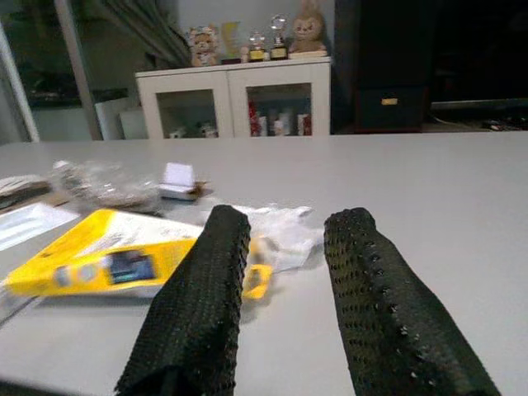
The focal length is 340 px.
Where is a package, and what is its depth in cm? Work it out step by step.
Position in the image: (97, 185)
Endpoints: (57, 186), (156, 188)
Size in pixels = sqrt((156 - 57)**2 + (188 - 186)**2) = 99 px
Actual size ~ 12.3 cm
Depth = focal length * actual size / size in pixels = 340 * 12.3 / 99 = 42.2 cm
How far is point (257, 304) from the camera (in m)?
0.277
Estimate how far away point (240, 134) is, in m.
1.301
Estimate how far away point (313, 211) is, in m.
0.430
